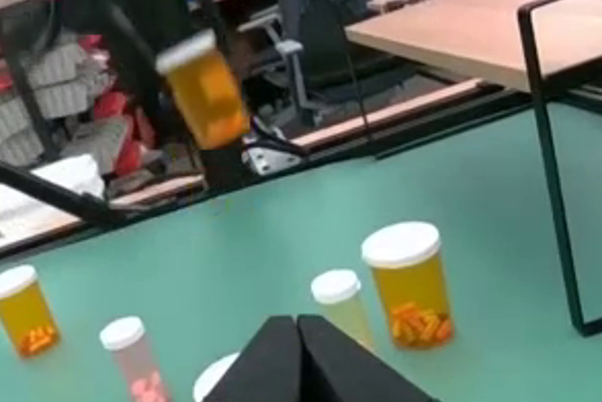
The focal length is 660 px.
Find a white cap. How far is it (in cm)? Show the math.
Position in the image: (400, 245)
Opposite edges: (363, 245), (439, 245)
Apparent size = 439 - 363 = 76 px
True size ≈ 4.5 cm
Distance = focal length · true size / apparent size = 660 · 4.5 / 76 = 39.1 cm
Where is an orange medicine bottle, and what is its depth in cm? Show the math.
Position in the image: (195, 70)
Opposite edges: (180, 43), (229, 140)
Apparent size = √((229 - 180)² + (140 - 43)²) = 109 px
True size ≈ 7.6 cm
Distance = focal length · true size / apparent size = 660 · 7.6 / 109 = 46.0 cm
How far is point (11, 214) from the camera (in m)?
2.467
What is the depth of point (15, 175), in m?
0.731
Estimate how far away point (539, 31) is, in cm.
39.7
